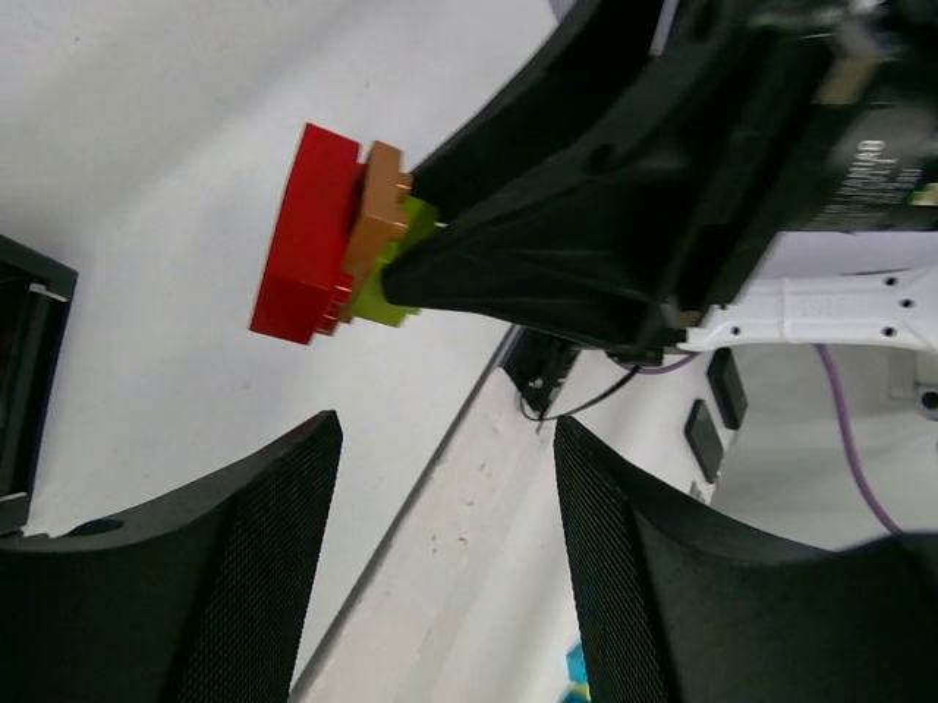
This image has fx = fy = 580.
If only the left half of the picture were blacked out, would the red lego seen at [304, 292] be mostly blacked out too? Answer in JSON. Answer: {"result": "yes"}
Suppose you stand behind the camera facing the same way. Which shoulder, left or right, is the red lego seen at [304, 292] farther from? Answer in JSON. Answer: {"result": "right"}
